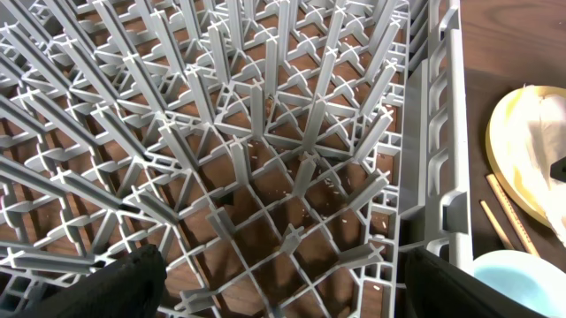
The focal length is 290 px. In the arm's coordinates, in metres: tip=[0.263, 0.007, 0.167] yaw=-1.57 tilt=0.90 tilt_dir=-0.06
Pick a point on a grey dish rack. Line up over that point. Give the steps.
Grey dish rack: pixel (265, 132)
Going straight down, the gripper lands at: (267, 282)
Offset right in the image ≈ -0.007 m
Offset up in the image ≈ 0.144 m
Image right, in the arm's axes = (cos(yaw), sin(yaw)) = (cos(-1.57), sin(-1.57)) = (0.001, -1.000)
Image up, in the arm's axes = (-sin(yaw), cos(yaw)) = (1.000, 0.001)
Move = offset right * image right + offset up * image up = -0.007 * (0.001, -1.000) + 0.144 * (1.000, 0.001) = (0.144, 0.007) m
Target = tip + move = (0.263, 0.007) + (0.144, 0.007) = (0.407, 0.014) m
Distance to move = sqrt(0.144^2 + 0.007^2) = 0.144 m
Lined up already (within 0.02 m)? 0.144 >= 0.02, so no
